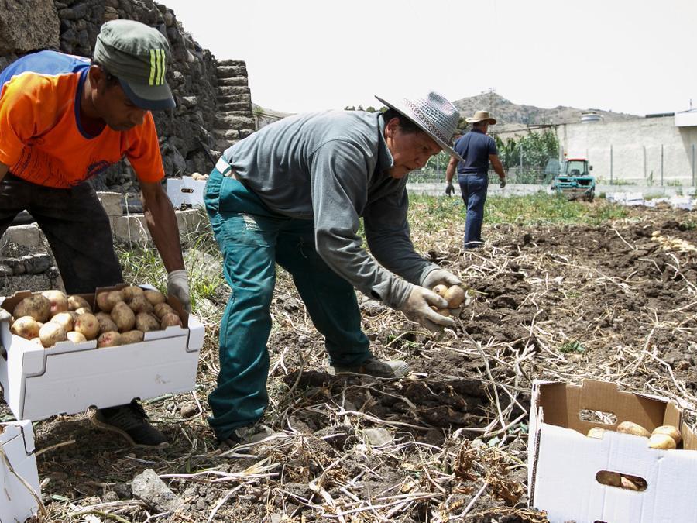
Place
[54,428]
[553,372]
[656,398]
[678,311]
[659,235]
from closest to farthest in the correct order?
1. [656,398]
2. [54,428]
3. [553,372]
4. [678,311]
5. [659,235]

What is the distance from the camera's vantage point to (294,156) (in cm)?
302

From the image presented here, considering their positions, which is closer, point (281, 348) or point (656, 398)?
point (656, 398)

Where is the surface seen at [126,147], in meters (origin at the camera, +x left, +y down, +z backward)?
(0.96, -0.49, -2.96)

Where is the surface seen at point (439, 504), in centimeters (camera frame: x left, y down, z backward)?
(-33, 87, -247)

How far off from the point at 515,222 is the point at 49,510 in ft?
31.7

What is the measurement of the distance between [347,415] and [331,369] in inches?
24.8

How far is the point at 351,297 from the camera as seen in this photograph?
143 inches

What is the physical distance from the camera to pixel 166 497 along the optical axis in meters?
2.47

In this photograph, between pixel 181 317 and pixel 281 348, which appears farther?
pixel 281 348

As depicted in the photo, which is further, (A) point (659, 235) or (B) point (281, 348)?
(A) point (659, 235)

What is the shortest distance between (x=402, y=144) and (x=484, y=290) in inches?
115

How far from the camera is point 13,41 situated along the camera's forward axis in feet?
19.0

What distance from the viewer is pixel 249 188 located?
3155 mm

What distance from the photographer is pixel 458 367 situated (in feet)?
12.6

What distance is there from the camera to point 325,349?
4.19 metres

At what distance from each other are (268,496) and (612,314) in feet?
10.7

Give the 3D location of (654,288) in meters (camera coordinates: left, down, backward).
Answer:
(-2.47, 0.22, -5.61)

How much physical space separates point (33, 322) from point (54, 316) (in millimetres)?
120

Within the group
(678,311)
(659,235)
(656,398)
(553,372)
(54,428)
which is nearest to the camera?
(656,398)

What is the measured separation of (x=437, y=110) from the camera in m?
2.88

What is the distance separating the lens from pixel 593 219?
1203 cm

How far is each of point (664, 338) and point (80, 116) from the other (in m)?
3.59
